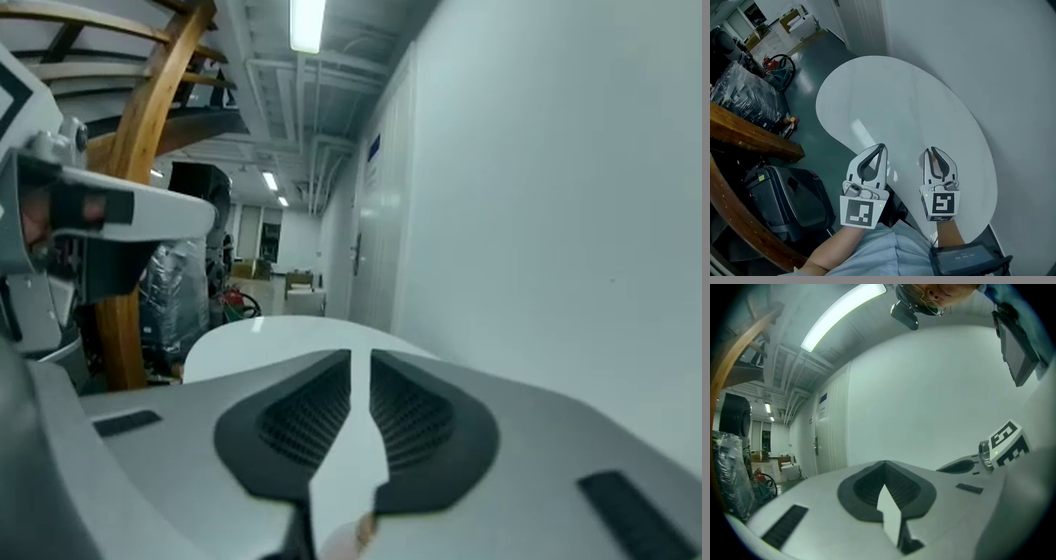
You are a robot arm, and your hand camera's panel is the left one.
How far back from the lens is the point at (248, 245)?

3.536 m

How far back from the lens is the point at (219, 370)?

0.314 m

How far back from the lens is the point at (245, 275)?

3.843 m

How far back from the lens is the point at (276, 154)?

2.274 m

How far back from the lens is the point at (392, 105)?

0.881 m

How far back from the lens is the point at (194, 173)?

1.359 m

